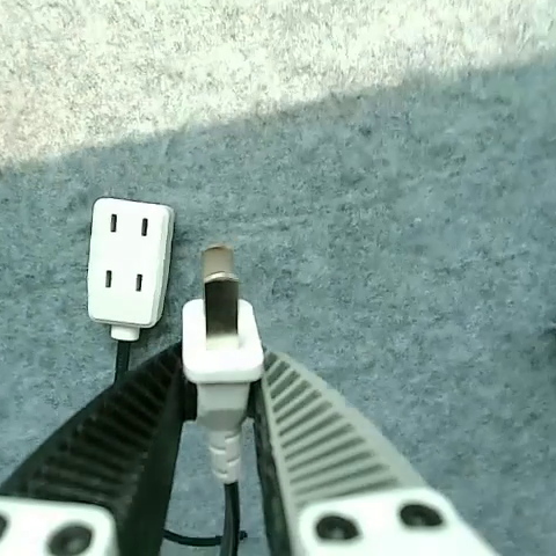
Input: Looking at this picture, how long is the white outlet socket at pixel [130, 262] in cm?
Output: 5.9 cm
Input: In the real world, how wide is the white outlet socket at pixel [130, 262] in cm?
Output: 3.1 cm
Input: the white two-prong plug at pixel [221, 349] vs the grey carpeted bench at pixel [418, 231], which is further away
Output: the grey carpeted bench
